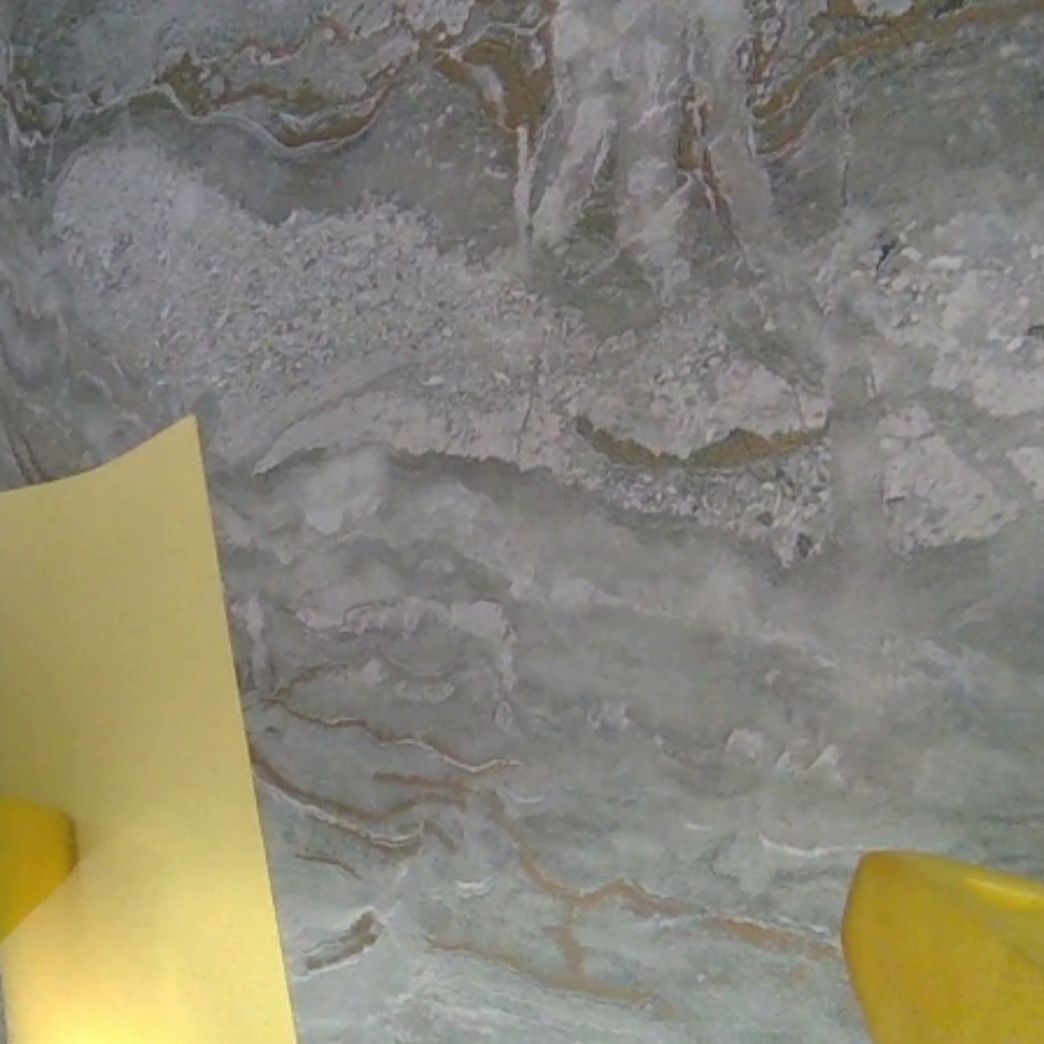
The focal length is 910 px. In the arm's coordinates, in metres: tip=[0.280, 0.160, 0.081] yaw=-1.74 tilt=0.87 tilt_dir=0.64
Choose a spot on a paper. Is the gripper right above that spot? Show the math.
Paper: pixel (143, 979)
Where the gripper would land: (674, 816)
Offset right in the picture ≈ -0.137 m
Offset up in the picture ≈ -0.052 m
Picture right, in the arm's axes = (cos(yaw), sin(yaw)) = (cos(-1.74), sin(-1.74)) = (-0.168, -0.986)
Picture up, in the arm's axes = (-sin(yaw), cos(yaw)) = (0.986, -0.168)
Move = offset right × picture right + offset up × picture up = -0.137 × (-0.168, -0.986) + (-0.052) × (0.986, -0.168) = (-0.028, 0.144) m
Target = tip + move = (0.280, 0.160) + (-0.028, 0.144) = (0.252, 0.304) m
Distance to move = √((-0.028)² + 0.144²) = 0.147 m
Lined up (within 0.02 m)? 0.147 ≥ 0.02, so no
